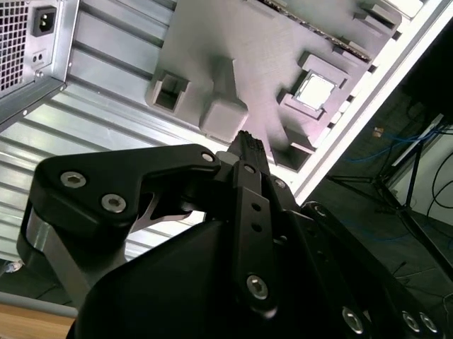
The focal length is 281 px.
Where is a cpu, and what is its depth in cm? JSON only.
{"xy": [315, 91], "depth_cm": 31.8}
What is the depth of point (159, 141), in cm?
37.1
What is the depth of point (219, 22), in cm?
28.9
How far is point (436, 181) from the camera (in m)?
1.335
